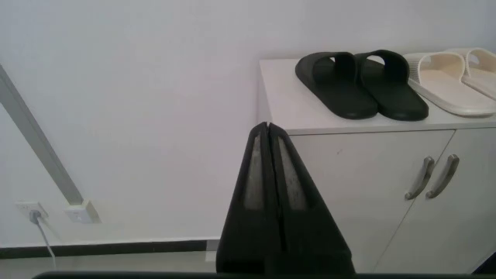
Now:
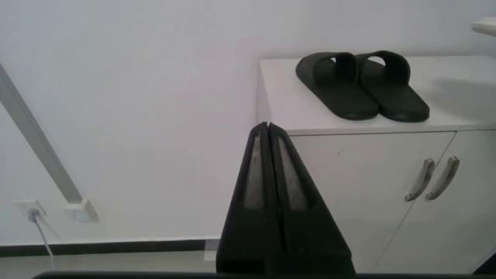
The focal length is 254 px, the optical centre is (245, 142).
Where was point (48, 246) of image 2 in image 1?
[50, 248]
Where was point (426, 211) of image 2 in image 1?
[426, 210]
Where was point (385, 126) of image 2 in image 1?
[384, 125]
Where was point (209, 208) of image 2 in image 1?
[210, 209]
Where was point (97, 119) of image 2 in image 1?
[97, 121]
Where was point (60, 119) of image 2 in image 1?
[60, 121]
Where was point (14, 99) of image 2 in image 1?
[15, 101]
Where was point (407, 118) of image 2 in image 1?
[406, 116]
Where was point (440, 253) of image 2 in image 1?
[441, 252]
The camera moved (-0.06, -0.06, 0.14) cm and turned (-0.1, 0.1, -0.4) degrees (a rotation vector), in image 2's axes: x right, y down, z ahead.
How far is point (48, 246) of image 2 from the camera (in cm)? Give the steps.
Match in image 1: (50, 248)
Lens distortion: small
Without the rotation = (50, 248) rotated by (0.1, -0.1, 0.4) degrees = (49, 246)
Parallax in x = 49 − 48 = 1 px, too small to triangulate
Depth ≈ 72.1 cm
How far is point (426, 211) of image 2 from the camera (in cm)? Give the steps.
Match in image 1: (426, 210)
Lens distortion: small
Without the rotation = (426, 210) rotated by (0.1, -0.1, 0.4) degrees = (425, 211)
Parallax in x = 425 − 426 = -1 px, too small to triangulate
Depth ≈ 36.9 cm
